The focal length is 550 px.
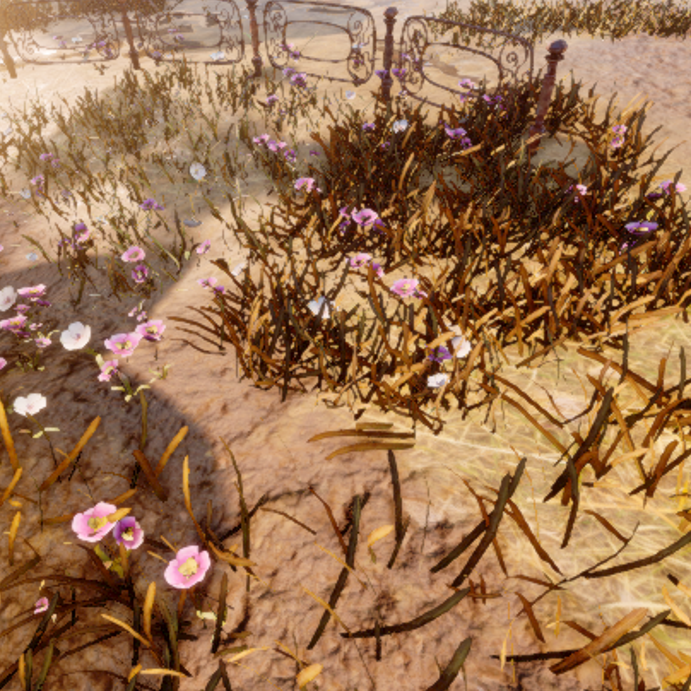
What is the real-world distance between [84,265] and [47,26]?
319 inches

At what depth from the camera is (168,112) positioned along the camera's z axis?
5.99m

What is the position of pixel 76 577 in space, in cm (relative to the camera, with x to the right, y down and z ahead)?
(-105, 90, 206)

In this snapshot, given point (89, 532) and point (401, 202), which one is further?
point (401, 202)

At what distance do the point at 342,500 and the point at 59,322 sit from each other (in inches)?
113

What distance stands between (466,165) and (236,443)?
326cm

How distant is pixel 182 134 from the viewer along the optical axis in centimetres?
584

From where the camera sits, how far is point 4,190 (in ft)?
18.0

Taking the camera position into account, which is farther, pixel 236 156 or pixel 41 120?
pixel 41 120

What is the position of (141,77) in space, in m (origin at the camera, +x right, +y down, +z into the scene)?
(-2.94, -3.84, 7.36)

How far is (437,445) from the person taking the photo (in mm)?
2440

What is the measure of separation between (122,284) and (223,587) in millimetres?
3119

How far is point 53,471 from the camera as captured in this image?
247 centimetres

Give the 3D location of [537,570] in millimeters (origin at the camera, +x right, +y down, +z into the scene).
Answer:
(604, 720, 1892)

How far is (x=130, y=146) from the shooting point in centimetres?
597

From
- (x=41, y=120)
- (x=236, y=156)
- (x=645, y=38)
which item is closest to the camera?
(x=236, y=156)

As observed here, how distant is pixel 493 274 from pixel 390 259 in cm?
73

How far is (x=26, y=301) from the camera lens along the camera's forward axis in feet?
14.1

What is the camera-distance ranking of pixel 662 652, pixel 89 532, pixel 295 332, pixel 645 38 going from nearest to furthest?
pixel 662 652, pixel 89 532, pixel 295 332, pixel 645 38

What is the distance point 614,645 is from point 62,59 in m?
9.78

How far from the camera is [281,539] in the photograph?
7.01 ft

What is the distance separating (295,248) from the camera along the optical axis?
4425 mm

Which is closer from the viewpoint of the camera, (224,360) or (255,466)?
(255,466)
